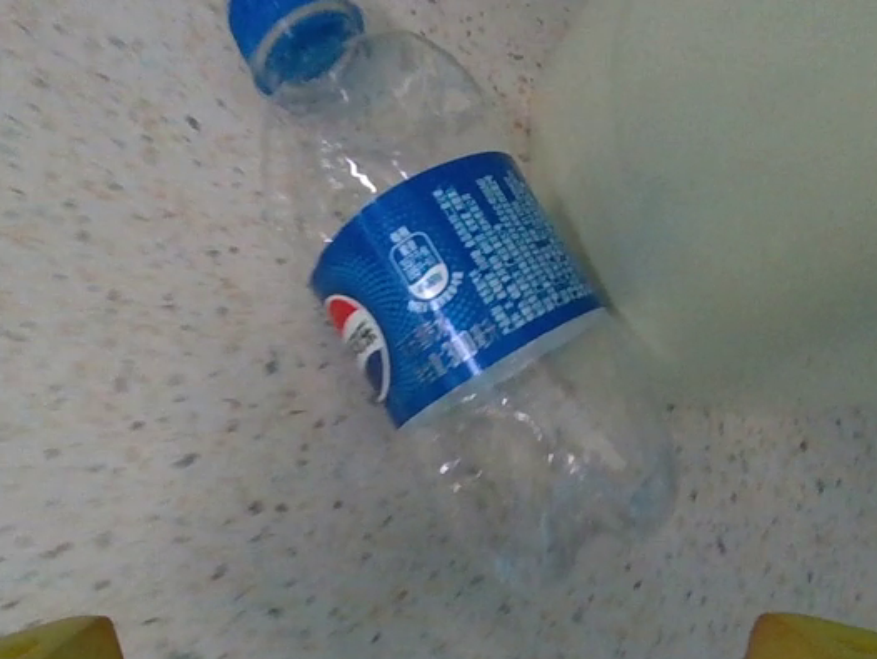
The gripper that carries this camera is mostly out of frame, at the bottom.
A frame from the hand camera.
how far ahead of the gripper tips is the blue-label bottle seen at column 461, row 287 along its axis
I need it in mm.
58 mm
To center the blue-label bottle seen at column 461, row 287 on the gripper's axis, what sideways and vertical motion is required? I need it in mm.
6 mm right, 36 mm up
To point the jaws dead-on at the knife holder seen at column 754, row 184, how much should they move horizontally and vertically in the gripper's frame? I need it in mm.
55 mm right, 57 mm up
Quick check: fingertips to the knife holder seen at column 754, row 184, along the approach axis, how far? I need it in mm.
48 mm
